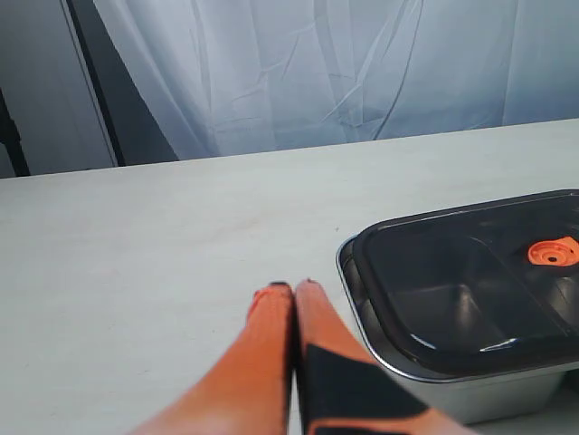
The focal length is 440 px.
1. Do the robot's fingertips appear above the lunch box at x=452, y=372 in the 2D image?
yes
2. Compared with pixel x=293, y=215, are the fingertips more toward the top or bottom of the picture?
bottom
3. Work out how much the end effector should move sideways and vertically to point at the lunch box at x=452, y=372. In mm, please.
right: 88 mm, down: 102 mm
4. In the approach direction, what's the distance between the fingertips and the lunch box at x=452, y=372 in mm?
94 mm
